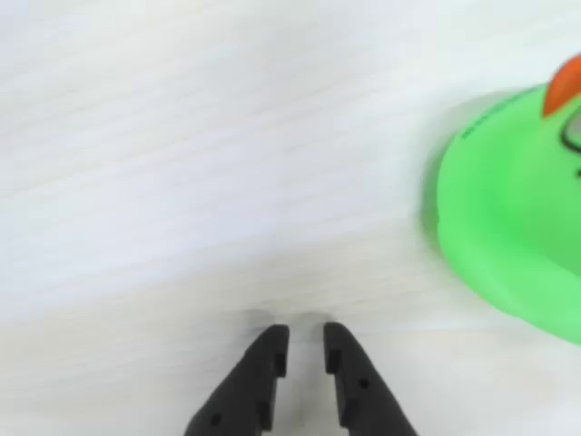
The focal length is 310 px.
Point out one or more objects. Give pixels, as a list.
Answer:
- green duck (508, 228)

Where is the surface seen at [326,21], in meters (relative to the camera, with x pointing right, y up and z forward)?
(0.023, 0.080, 0.116)

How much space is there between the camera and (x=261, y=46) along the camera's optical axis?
0.12 meters

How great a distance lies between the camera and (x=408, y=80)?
0.11 metres

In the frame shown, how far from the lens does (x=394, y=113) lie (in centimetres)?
11.2

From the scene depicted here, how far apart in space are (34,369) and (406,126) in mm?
178

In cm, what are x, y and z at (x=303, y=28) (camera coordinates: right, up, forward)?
(1.4, 7.8, 11.8)

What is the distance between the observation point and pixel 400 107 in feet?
0.37

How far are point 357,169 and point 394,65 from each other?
3.8 centimetres

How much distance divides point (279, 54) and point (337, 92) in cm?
2.6

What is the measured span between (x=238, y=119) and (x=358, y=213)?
5.8cm

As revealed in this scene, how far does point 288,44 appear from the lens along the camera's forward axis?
0.12m

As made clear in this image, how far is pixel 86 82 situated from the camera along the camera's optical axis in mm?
132

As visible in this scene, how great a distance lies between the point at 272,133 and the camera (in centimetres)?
11.9

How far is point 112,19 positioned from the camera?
5.14 inches
